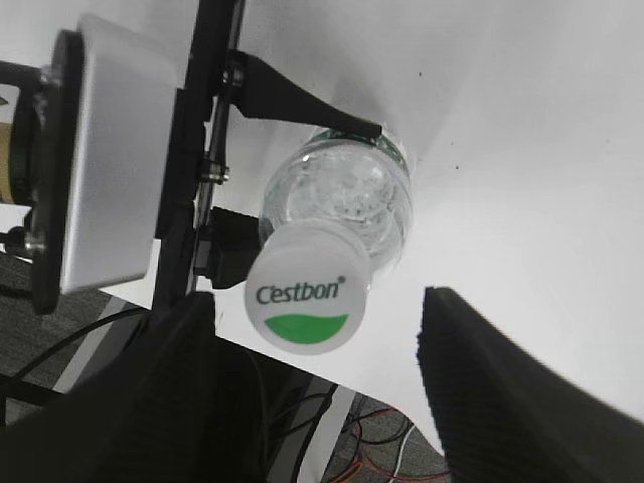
### Jaw opening for the cap at [306, 302]? (in mm)
About 29 millimetres

### Compute the depth of the cap at [306, 302] in camera coordinates. (in mm)
About 121 millimetres

